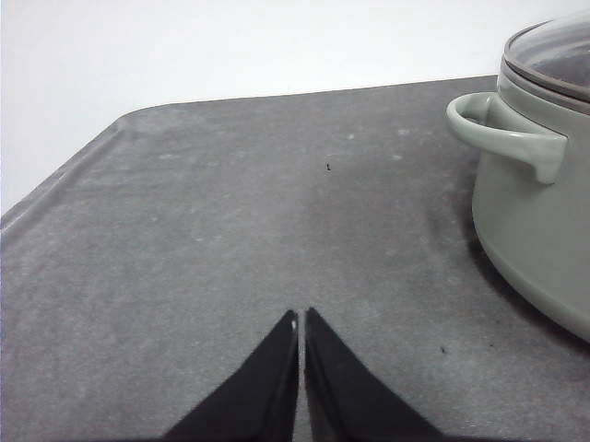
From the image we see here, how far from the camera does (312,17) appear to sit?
0.656 meters

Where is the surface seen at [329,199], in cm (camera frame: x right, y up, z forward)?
(2.3, 2.1, 41.5)

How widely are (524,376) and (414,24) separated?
0.579 metres

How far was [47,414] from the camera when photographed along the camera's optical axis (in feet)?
0.794

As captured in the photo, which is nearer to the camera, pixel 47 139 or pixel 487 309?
pixel 487 309

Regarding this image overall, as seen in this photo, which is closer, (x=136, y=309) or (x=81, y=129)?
(x=136, y=309)

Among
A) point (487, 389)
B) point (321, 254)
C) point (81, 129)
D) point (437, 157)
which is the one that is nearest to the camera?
point (487, 389)

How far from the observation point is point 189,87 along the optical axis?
2.369 feet

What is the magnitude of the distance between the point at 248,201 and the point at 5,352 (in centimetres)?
23.1

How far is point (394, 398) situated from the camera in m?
0.081

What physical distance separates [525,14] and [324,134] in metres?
0.380

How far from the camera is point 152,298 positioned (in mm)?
317

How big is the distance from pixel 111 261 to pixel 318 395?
1.046 feet

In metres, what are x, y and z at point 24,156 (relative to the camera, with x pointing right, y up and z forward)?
(-0.536, 0.122, 0.799)

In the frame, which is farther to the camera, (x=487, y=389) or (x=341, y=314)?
(x=341, y=314)

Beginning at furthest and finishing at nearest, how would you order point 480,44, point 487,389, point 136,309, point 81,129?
point 81,129
point 480,44
point 136,309
point 487,389

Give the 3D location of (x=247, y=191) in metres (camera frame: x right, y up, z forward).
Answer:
(-0.063, 0.031, 0.445)

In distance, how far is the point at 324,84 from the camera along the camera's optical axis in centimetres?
70.9

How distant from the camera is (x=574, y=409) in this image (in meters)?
0.213

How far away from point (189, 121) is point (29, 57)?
1.016ft

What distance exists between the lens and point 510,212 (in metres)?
0.238

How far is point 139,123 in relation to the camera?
2.251ft

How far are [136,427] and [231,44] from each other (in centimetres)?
60.4
